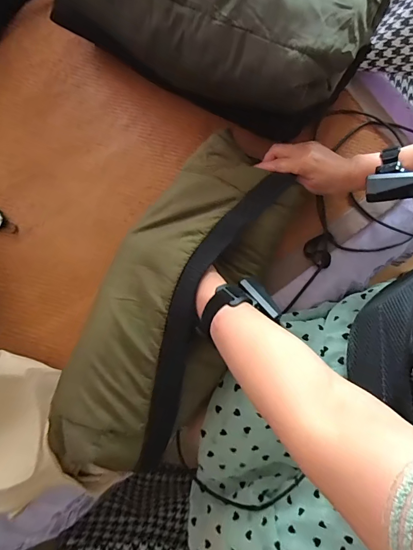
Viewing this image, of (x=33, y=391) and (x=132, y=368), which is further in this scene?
(x=33, y=391)

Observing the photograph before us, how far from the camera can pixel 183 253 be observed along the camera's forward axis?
46.2 centimetres

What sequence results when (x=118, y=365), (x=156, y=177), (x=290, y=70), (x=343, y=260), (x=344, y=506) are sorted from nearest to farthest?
(x=344, y=506), (x=290, y=70), (x=118, y=365), (x=343, y=260), (x=156, y=177)

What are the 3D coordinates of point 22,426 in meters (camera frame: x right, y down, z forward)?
(-0.230, 0.192, 0.569)

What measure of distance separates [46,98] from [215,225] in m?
0.434

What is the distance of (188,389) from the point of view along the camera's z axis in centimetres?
49.2

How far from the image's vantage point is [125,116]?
2.099 ft

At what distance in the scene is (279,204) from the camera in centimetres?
49.1

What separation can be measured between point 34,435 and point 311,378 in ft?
1.380

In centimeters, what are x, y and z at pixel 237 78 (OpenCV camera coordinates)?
(4.0, -24.4, 41.9)

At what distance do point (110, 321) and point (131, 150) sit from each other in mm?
307

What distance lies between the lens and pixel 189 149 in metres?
0.608

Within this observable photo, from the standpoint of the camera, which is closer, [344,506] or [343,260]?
[344,506]

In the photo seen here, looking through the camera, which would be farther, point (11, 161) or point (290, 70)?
point (11, 161)

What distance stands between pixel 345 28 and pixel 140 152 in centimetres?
37.7

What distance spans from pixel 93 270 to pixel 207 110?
31.8cm

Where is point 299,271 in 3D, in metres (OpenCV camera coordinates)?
(0.151, -0.010, 0.552)

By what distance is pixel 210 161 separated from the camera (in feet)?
1.702

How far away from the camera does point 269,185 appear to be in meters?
0.488

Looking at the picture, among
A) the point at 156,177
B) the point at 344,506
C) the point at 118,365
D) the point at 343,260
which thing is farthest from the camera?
the point at 156,177

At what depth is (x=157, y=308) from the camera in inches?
18.48

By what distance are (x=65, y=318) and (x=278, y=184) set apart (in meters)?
0.380

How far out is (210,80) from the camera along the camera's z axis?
17.53 inches
